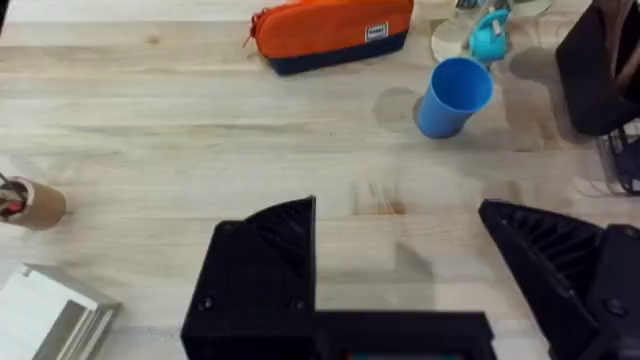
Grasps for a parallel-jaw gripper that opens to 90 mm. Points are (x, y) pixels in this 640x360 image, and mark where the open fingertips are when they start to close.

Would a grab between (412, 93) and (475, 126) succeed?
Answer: Yes

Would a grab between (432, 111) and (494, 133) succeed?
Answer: No

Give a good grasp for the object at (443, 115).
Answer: [[414, 98], [473, 126]]

